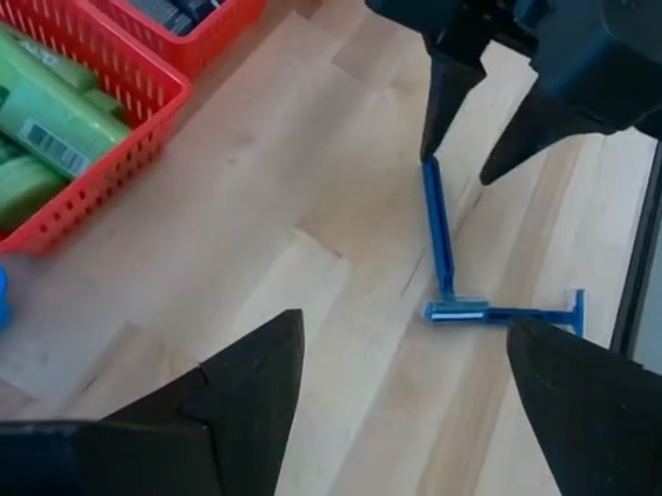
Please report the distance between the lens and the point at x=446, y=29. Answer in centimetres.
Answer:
20.3
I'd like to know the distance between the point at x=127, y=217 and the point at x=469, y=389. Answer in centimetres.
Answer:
22.6
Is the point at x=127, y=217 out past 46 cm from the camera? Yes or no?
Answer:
no
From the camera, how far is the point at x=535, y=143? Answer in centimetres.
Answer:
25.2
